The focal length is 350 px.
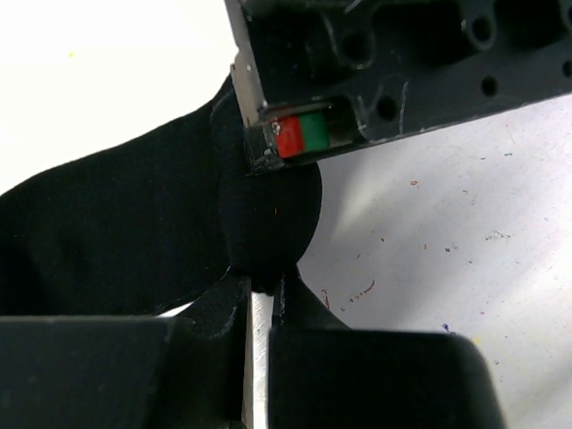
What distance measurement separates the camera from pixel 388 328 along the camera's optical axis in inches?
5.69

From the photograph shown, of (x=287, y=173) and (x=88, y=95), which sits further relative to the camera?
(x=88, y=95)

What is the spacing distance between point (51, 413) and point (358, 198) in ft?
0.451

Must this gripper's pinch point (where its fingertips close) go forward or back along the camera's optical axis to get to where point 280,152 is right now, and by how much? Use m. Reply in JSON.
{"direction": "back", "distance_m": 0.096}

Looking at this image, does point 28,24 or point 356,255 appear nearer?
point 356,255

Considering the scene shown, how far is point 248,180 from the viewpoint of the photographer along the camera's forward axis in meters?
0.135

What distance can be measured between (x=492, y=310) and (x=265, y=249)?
0.097 meters

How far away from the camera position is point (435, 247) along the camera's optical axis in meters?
0.148

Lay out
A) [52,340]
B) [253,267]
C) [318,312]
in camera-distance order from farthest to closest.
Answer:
[253,267] > [318,312] > [52,340]

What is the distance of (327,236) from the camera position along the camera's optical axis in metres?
0.155

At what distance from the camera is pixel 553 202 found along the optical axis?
142mm

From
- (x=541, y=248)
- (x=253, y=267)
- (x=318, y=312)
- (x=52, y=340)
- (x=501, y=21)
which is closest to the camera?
(x=52, y=340)

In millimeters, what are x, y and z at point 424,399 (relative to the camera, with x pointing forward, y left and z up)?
(29, -12, -15)

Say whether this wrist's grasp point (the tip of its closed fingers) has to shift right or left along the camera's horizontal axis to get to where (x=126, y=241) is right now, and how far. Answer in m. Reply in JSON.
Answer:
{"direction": "left", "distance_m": 0.066}

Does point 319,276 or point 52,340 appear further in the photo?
point 319,276

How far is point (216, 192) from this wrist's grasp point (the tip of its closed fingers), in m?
0.037

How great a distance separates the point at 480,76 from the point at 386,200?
0.337ft

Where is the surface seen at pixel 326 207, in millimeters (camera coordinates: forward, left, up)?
(155, -19, 4)

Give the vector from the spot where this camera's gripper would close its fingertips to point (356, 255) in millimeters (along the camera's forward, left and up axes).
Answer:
(3, -37, 1)

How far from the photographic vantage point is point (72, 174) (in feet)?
0.540

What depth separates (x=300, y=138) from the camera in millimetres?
49

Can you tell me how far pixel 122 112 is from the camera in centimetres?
17.2

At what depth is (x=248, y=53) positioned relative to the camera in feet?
0.132

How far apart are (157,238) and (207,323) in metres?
0.093

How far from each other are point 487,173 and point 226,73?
0.125 m

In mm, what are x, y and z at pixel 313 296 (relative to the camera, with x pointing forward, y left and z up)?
(94, -8, -21)

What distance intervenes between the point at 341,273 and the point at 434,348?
12.3 centimetres
